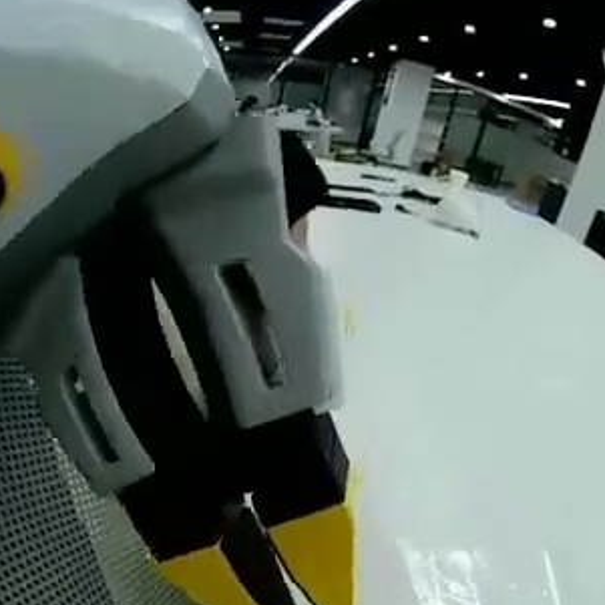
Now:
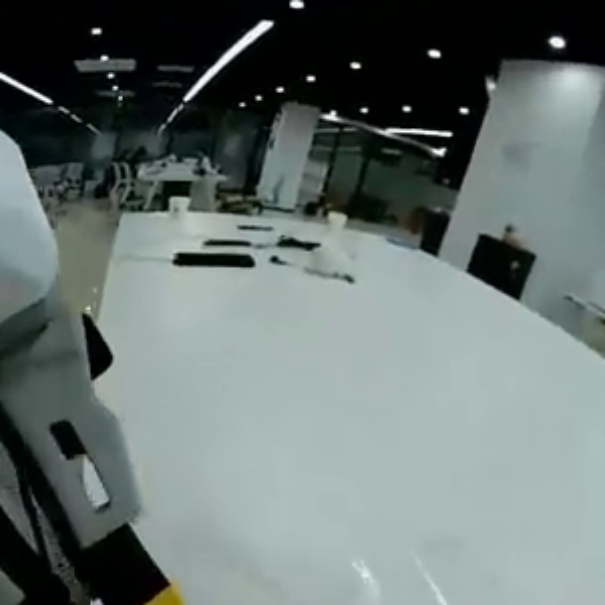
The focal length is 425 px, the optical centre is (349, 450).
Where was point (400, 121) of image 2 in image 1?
[517, 88]
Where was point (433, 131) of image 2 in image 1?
[550, 101]
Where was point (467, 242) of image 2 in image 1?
[584, 215]
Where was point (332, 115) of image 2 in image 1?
[447, 76]
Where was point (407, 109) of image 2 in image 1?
[523, 77]
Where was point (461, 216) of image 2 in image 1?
[578, 189]
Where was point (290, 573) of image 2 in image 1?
[414, 489]
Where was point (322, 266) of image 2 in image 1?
[447, 219]
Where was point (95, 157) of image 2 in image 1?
hidden
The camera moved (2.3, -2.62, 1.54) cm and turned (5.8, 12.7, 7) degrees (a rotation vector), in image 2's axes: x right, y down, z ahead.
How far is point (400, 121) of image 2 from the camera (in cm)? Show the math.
Same point in image 1: (517, 88)
Lens distortion: too large to triangulate
Depth ≈ 421.2 cm
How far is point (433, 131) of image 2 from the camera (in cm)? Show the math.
Same point in image 1: (550, 101)
Lens distortion: too large to triangulate
Depth ≈ 411.0 cm
